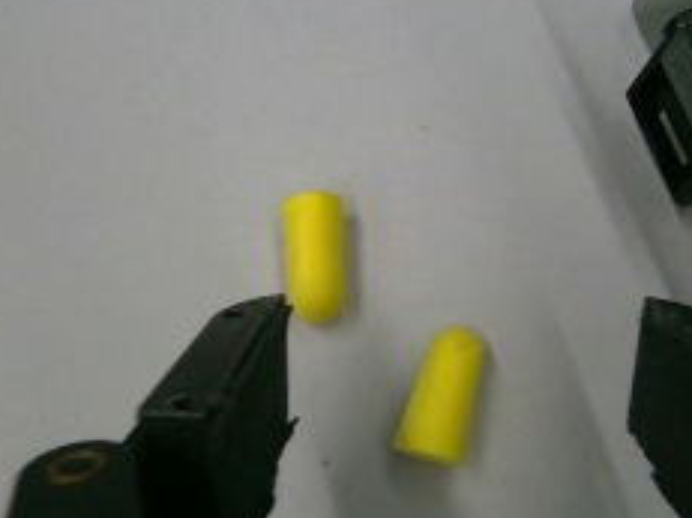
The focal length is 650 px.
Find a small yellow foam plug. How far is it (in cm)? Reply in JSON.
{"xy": [432, 435], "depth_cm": 11.1}
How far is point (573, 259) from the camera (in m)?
0.131
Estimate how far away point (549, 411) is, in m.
0.122
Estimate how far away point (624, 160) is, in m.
0.137
